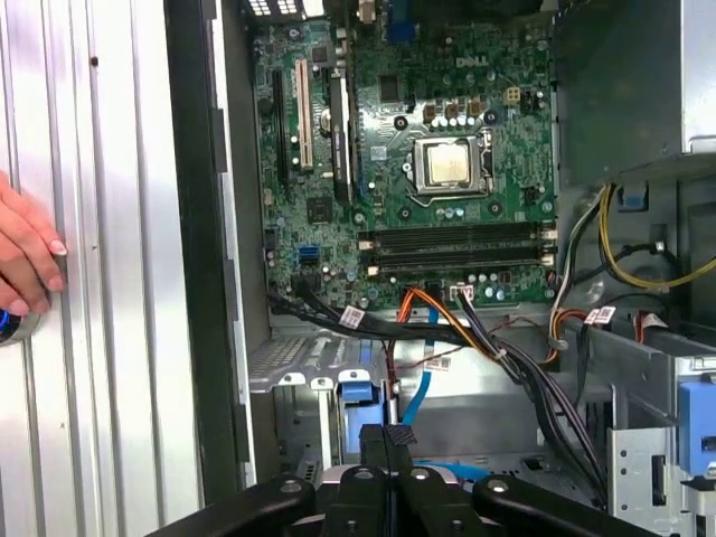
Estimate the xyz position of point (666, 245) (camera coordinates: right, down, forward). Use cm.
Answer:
(26.9, -2.5, 38.0)

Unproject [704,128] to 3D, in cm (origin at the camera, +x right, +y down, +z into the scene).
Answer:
(18.3, -7.7, 23.0)

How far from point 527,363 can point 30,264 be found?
0.43 m

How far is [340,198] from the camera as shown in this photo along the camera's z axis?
31.4 centimetres

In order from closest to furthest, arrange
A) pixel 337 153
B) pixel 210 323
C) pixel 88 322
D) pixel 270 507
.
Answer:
pixel 270 507 → pixel 210 323 → pixel 337 153 → pixel 88 322

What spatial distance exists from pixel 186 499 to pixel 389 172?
362 millimetres

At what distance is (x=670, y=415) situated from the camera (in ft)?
0.79

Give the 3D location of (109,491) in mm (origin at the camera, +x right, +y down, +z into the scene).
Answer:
(-240, 211, 426)

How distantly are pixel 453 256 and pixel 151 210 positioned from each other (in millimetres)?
276

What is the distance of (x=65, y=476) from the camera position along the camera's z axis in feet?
1.40

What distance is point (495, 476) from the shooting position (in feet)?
0.38

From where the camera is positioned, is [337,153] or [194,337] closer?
[194,337]

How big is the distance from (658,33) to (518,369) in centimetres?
22.7

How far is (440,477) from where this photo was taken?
0.12 metres

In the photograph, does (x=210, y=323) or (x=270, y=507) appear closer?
(x=270, y=507)

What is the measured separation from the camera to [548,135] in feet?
1.22

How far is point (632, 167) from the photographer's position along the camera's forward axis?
275 millimetres

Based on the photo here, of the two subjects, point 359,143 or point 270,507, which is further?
point 359,143

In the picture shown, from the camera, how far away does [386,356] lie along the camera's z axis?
1.077ft

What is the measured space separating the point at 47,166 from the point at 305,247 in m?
0.26

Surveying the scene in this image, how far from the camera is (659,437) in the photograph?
237mm

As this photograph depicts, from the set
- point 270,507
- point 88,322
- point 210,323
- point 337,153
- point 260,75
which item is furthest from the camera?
point 88,322

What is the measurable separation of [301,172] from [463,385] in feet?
0.79
